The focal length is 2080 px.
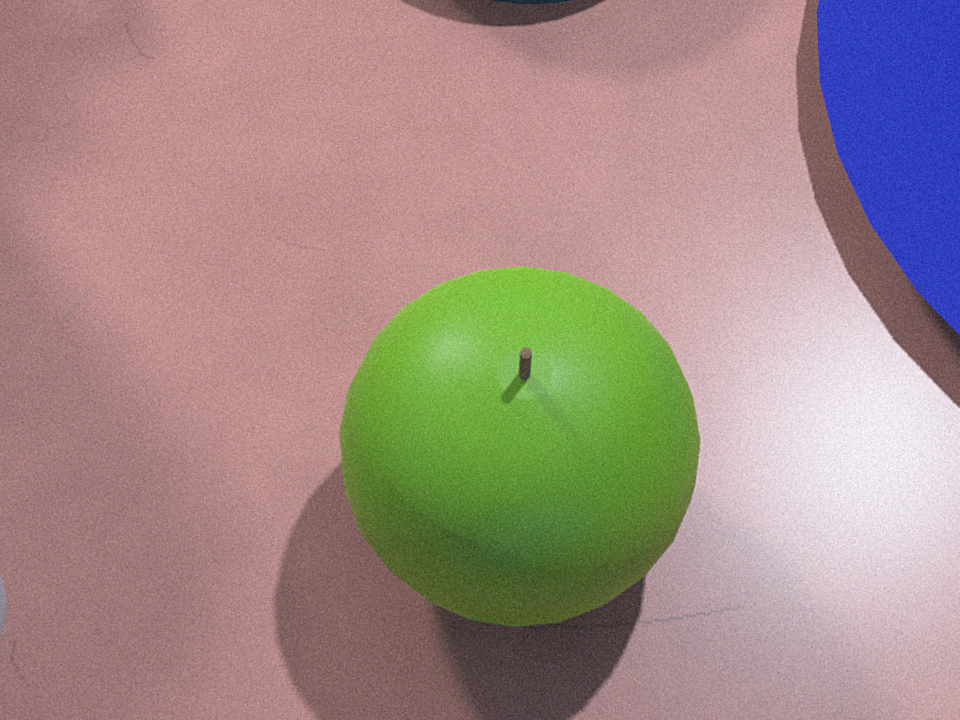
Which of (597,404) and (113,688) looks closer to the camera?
(597,404)

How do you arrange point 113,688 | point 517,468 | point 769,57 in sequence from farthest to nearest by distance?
point 769,57 > point 113,688 > point 517,468

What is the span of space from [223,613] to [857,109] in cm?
20.3

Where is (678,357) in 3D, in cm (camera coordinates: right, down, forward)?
(4.9, -0.1, 51.3)

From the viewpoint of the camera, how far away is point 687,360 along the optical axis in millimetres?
513

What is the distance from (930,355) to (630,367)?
0.11 m

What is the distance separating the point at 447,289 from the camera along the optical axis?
1.479 feet

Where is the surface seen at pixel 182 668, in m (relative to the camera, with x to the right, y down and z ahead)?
(-0.068, 0.071, 0.477)

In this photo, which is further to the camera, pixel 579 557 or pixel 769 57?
pixel 769 57

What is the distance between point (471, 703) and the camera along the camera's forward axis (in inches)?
18.67

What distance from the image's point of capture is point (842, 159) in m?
0.52

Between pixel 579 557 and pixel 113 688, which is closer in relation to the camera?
pixel 579 557

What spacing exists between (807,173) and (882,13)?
47mm

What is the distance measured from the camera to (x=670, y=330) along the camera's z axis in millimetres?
516

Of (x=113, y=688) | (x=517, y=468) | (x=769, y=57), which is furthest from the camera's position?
(x=769, y=57)

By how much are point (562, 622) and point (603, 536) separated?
5.8 cm

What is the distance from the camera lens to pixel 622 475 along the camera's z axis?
42.9 cm

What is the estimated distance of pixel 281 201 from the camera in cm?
53.1

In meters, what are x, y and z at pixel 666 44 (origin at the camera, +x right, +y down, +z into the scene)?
(0.050, -0.084, 0.553)

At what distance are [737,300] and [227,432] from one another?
0.13 m

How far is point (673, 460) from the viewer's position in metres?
0.44

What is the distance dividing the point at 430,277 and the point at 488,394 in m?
0.10

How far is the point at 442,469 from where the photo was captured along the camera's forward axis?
42.7 centimetres
